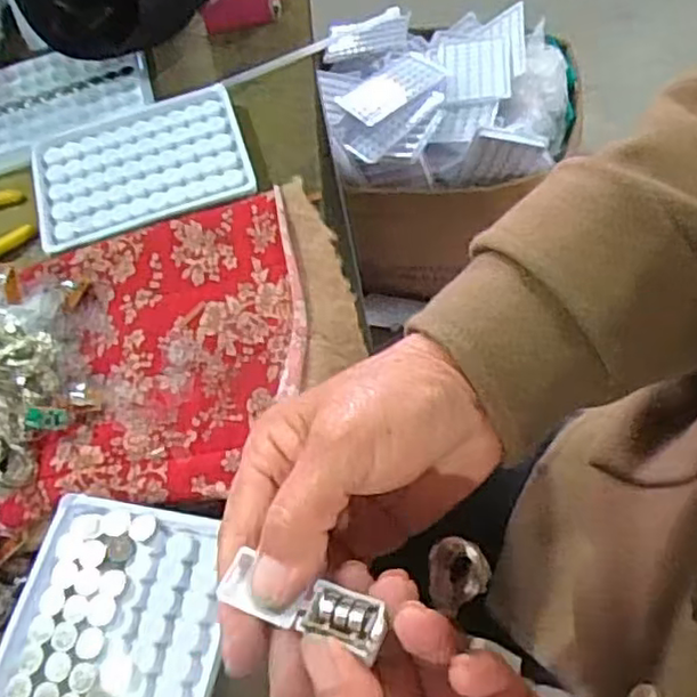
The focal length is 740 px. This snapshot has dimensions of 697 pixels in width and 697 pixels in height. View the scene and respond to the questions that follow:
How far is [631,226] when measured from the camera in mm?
272

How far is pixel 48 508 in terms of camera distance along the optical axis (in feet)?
1.12

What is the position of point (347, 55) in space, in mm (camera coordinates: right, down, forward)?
(-2, -427, 1077)

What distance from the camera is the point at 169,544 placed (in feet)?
1.07

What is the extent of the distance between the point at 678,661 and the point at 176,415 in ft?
0.81

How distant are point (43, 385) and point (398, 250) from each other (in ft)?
2.49

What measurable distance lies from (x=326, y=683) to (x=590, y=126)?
4.267 feet

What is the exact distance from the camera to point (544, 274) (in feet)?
0.89

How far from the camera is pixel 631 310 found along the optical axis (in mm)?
272

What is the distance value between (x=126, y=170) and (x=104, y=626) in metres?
0.27

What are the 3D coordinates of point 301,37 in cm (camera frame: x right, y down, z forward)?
(-3.3, -21.8, 51.8)

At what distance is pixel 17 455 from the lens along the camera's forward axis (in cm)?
34.5

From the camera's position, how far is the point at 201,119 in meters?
0.47

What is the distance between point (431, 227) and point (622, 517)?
2.232 feet

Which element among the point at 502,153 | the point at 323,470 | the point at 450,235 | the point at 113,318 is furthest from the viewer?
the point at 450,235

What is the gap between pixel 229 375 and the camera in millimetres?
372

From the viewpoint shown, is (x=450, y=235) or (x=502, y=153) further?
(x=450, y=235)

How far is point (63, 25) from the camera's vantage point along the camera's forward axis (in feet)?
1.53

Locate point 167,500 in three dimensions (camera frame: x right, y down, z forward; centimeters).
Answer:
(-8.3, 6.9, 33.9)

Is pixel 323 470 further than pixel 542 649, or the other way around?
pixel 542 649

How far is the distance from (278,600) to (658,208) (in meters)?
0.19

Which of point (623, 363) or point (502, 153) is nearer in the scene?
point (623, 363)

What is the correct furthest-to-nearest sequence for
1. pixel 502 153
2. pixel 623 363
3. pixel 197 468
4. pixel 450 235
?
pixel 450 235 → pixel 502 153 → pixel 197 468 → pixel 623 363
